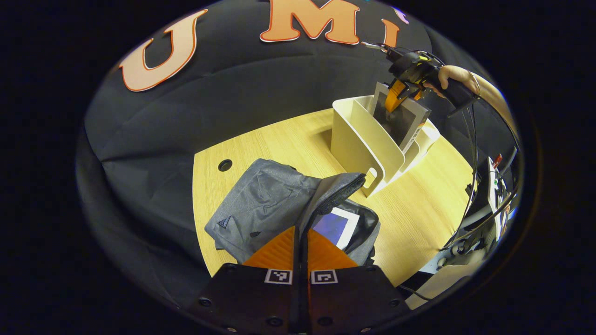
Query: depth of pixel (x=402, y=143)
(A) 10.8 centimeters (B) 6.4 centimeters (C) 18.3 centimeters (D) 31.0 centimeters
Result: (D) 31.0 centimeters
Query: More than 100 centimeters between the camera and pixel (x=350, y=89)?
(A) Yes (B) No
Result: (B) No
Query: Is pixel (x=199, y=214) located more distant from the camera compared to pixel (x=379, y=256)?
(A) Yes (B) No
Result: (A) Yes
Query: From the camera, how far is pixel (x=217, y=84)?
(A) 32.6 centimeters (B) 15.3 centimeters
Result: (A) 32.6 centimeters
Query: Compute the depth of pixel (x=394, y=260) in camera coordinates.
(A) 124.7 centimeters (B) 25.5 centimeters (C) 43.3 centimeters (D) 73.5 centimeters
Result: (B) 25.5 centimeters
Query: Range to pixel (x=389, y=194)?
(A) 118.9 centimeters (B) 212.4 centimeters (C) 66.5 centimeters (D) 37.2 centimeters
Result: (D) 37.2 centimeters
